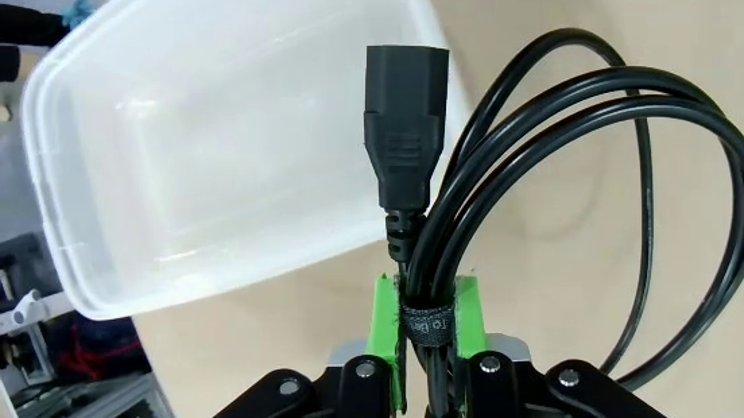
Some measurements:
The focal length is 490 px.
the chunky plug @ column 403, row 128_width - 0.018 metres
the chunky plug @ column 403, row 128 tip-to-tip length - 0.063 metres
